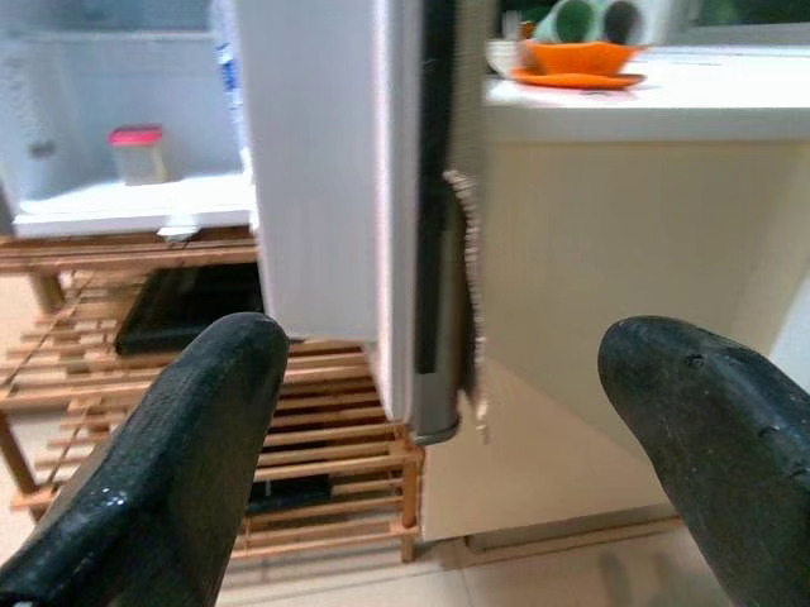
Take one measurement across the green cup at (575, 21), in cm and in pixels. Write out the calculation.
Actual span ~ 8.5 cm
Edges: (542, 21), (599, 21)
Span in pixels = 599 - 542 = 57 px
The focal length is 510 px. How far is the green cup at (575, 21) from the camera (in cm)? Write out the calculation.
Depth = focal length * actual span / span in pixels = 510 * 8.5 / 57 = 76.1 cm
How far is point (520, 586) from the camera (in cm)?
84.3
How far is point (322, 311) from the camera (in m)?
0.285
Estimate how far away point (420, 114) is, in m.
0.220
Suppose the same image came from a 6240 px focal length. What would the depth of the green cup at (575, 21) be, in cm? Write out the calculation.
Depth = focal length * actual span / span in pixels = 6240 * 8.5 / 57 = 930.5 cm
